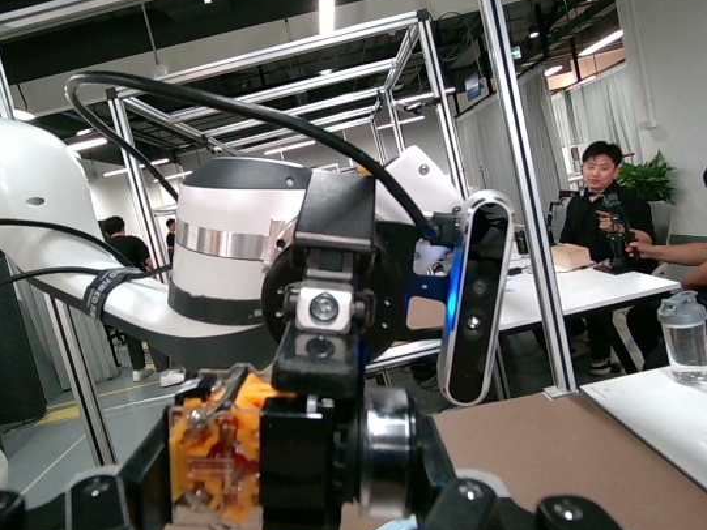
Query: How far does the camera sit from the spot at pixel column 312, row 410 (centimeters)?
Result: Roughly 13.0 cm.
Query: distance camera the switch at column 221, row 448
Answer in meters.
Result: Looks like 0.129 m.
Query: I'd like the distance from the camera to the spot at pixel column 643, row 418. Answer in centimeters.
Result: 108.4 cm or so.
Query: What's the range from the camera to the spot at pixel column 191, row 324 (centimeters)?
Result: It's 31.2 cm away.
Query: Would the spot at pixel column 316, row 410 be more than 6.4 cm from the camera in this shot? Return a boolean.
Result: True
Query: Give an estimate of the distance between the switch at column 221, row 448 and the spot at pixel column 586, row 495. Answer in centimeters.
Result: Best guess: 94.4 cm.
